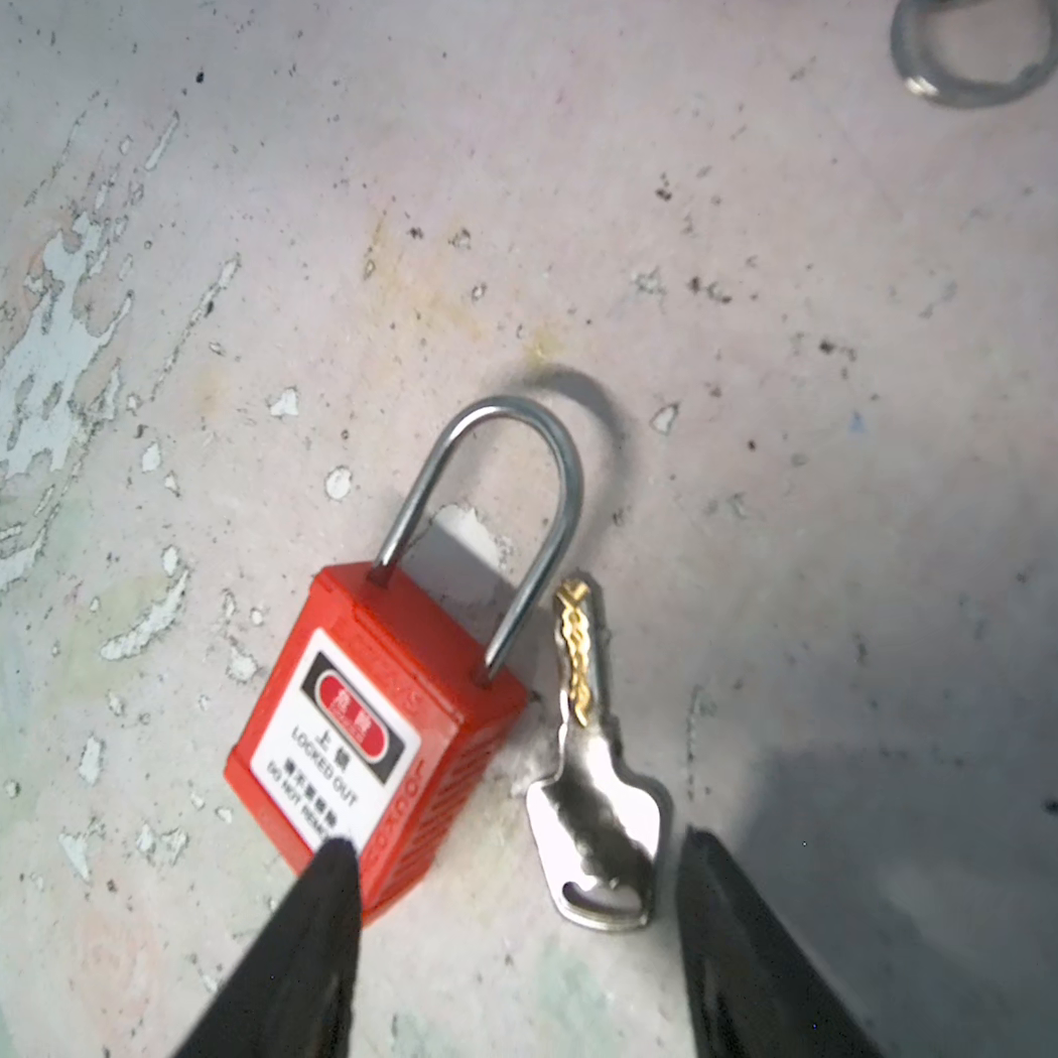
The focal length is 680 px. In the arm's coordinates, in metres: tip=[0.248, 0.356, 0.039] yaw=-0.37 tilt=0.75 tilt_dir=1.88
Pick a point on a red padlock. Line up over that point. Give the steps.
Red padlock: at (387, 711)
Where the gripper would land: (574, 812)
Error right in the picture ≈ -0.024 m
Error up in the picture ≈ 0.017 m
Picture right, in the arm's axes = (cos(yaw), sin(yaw)) = (cos(-0.37), sin(-0.37)) = (0.932, -0.362)
Picture up, in the arm's axes = (-sin(yaw), cos(yaw)) = (0.362, 0.932)
Move = error right × picture right + error up × picture up = -0.024 × (0.932, -0.362) + 0.017 × (0.362, 0.932) = (-0.016, 0.025) m
Goal = tip + move = (0.248, 0.356) + (-0.016, 0.025) = (0.232, 0.381) m
Distance to move = √((-0.016)² + 0.025²) = 0.030 m
Lined up before moving (within 0.02 m)? 0.030 ≥ 0.02, so no
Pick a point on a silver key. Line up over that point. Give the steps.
Silver key: at (596, 812)
Where the gripper would land: (574, 812)
Error right in the picture ≈ 0.004 m
Error up in the picture ≈ 0.001 m
Picture right, in the arm's axes = (cos(yaw), sin(yaw)) = (cos(-0.37), sin(-0.37)) = (0.932, -0.362)
Picture up, in the arm's axes = (-sin(yaw), cos(yaw)) = (0.362, 0.932)
Move = error right × picture right + error up × picture up = 0.004 × (0.932, -0.362) + 0.001 × (0.362, 0.932) = (0.004, -0.001) m
Goal = tip + move = (0.248, 0.356) + (0.004, -0.001) = (0.252, 0.355) m
Distance to move = √(0.004² + (-0.001)²) = 0.004 m
Lined up before moving (within 0.02 m)? 0.004 < 0.02, so yes
